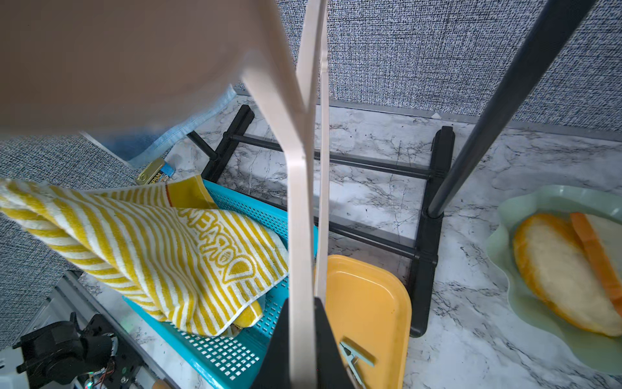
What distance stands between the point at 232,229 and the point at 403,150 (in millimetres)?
421

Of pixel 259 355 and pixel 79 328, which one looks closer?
pixel 259 355

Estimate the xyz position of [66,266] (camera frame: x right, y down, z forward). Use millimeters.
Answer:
(-702, 217, 643)

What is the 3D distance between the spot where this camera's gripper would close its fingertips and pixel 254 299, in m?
0.344

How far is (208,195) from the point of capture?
1.566 feet

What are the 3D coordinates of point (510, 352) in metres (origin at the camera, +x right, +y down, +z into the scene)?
(0.306, 0.225, 0.320)

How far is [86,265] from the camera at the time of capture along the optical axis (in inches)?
10.64

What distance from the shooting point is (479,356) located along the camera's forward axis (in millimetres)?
326

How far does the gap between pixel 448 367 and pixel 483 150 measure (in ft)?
1.026

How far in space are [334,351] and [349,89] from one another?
23.26 inches

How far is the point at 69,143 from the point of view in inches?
23.22

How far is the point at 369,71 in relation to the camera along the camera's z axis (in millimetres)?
502

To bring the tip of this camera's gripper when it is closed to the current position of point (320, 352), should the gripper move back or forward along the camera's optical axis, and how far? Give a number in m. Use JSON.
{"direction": "back", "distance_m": 0.031}

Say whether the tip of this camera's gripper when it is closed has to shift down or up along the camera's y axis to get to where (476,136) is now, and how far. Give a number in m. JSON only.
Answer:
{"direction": "up", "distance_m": 0.098}

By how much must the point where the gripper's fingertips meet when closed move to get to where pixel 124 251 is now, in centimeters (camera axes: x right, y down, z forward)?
(-24.1, 2.8, 19.7)

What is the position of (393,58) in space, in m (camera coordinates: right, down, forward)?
(0.188, -0.252, 0.451)

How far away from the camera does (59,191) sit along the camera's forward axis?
25.8 centimetres

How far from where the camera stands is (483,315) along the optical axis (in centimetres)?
34.6

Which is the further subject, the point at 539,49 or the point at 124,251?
the point at 124,251

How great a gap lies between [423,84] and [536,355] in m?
0.460

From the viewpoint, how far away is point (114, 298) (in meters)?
0.556

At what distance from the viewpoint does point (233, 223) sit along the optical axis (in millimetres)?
437

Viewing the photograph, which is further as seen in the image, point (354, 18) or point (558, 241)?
point (354, 18)

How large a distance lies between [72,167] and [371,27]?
2.745 feet

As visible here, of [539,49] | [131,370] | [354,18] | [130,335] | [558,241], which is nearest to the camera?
[539,49]

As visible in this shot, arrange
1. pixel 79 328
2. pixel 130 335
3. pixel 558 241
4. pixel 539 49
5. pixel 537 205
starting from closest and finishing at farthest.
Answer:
1. pixel 539 49
2. pixel 558 241
3. pixel 537 205
4. pixel 130 335
5. pixel 79 328

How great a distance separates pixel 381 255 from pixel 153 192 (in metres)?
0.446
